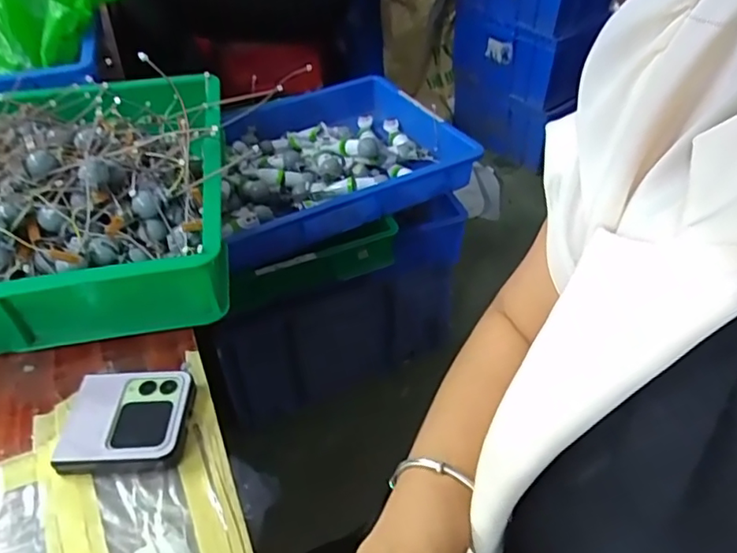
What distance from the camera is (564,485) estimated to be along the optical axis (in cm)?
24.5

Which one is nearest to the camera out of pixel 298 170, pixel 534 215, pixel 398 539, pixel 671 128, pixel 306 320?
pixel 671 128

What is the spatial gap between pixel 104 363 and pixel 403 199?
60.5cm

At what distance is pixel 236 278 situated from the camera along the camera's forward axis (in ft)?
2.778

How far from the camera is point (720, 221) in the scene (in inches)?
7.69

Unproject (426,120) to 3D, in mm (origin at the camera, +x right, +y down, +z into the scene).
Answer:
(117, -322, 1179)

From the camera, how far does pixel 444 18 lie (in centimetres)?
235.4

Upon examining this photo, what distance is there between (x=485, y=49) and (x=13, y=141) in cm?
193.9

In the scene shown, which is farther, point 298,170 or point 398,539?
point 298,170

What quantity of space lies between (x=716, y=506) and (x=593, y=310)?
7.9 centimetres

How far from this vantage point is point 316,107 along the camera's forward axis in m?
1.173

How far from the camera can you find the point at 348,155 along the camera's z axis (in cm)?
103.3

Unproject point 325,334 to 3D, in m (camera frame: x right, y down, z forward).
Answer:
(-0.090, 0.118, 1.179)

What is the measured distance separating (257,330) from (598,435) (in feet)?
2.962

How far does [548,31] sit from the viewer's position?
200.4 centimetres

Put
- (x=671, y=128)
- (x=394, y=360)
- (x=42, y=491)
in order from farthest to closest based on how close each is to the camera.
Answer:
(x=394, y=360) > (x=42, y=491) > (x=671, y=128)

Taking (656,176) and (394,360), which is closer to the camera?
(656,176)

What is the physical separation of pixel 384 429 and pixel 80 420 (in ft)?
3.044

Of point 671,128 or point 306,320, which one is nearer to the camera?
point 671,128

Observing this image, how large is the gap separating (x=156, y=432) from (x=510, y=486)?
26.7cm

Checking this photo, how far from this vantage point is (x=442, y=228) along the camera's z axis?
43.55 inches

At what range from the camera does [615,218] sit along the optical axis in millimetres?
259

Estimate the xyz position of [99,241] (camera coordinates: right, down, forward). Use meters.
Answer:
(-0.235, -0.031, 0.497)
